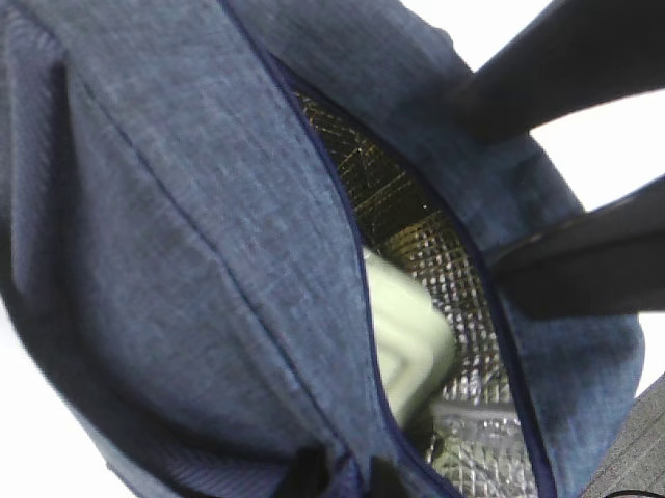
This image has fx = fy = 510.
1. Range to point (588,155)?
[A] 20.8 cm
[B] 76.3 cm
[C] 39.9 cm
C
2. When you look at this picture and think about how far things are from the camera, which would you say is nearer, point (647,461) or point (43,457)?
[A] point (647,461)
[B] point (43,457)
B
3. How much is the distance from point (32,464) to point (588,155)?
[A] 22.0 cm
[B] 41.7 cm
B
4. For this image, determine the depth of point (19,454).
[A] 106.4 cm
[B] 213.7 cm
[C] 53.0 cm
[D] 26.4 cm
D
